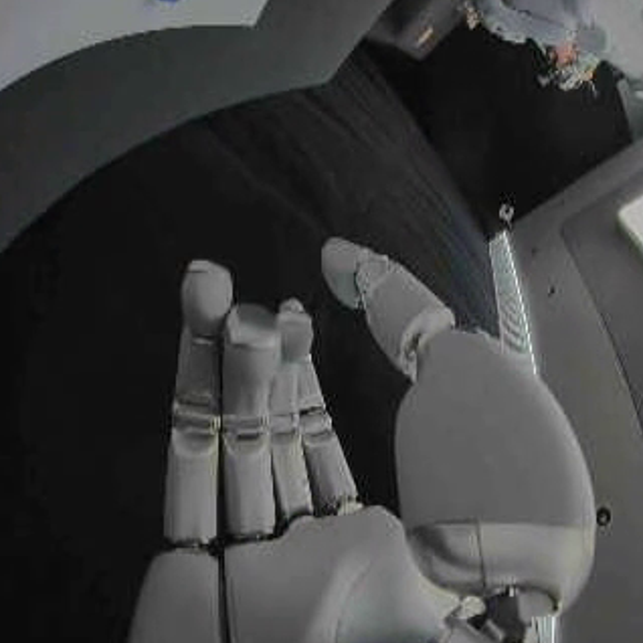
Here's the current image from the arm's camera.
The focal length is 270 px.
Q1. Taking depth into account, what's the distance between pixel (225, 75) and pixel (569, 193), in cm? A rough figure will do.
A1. 273 centimeters

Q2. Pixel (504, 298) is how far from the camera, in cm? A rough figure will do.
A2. 197 centimeters

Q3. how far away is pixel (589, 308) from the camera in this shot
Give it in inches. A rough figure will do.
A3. 45 inches

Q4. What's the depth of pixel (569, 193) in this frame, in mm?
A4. 1667 millimeters

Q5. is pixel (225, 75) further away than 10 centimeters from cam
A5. yes

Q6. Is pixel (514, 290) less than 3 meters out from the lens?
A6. yes

